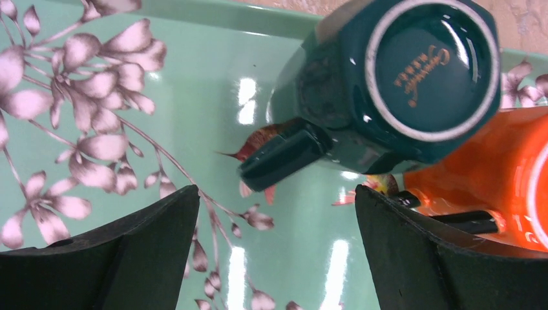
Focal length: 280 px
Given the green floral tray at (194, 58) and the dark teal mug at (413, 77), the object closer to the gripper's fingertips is the dark teal mug.
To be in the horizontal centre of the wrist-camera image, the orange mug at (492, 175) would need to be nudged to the left.
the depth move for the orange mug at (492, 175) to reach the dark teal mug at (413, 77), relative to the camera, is closer
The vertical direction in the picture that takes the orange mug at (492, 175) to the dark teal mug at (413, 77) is up.
